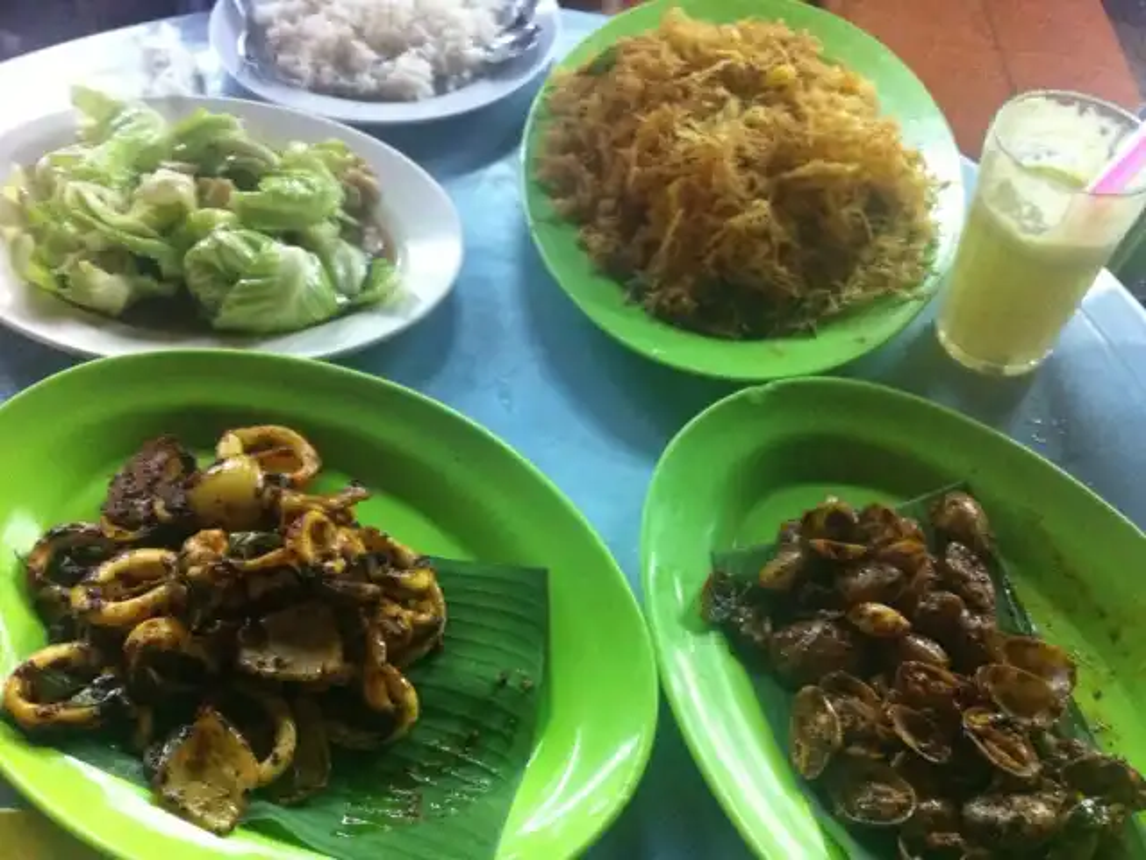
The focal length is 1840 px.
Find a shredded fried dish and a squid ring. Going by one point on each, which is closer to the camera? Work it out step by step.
Shredded fried dish: pixel (738, 178), depth ≈ 94.8 cm
Squid ring: pixel (129, 583), depth ≈ 72.1 cm
Comparison: 72.1 < 94.8
Closer: squid ring
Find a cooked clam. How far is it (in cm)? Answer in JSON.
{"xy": [1012, 819], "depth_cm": 69.6}
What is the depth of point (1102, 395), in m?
0.962
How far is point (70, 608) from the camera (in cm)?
71.2
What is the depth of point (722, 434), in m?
0.835
